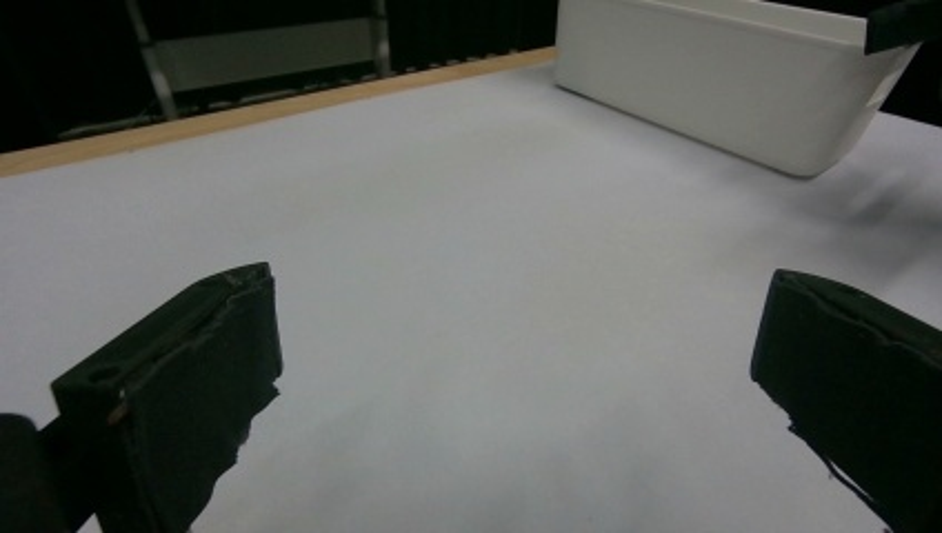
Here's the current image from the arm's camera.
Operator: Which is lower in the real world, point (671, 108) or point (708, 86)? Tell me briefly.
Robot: Point (671, 108) is lower.
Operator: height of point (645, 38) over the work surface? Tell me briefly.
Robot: It's 68 millimetres up.
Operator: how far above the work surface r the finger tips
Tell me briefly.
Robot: I'd estimate 90 millimetres.
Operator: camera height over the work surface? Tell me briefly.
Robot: It's 168 millimetres up.
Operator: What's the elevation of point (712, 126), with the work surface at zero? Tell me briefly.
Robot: It's 19 millimetres up.
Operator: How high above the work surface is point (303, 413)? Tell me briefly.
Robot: It's 0 millimetres up.
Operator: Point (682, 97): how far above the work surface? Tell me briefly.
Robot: Its height is 33 millimetres.
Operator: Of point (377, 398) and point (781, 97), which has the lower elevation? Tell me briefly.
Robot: Point (377, 398) is lower.
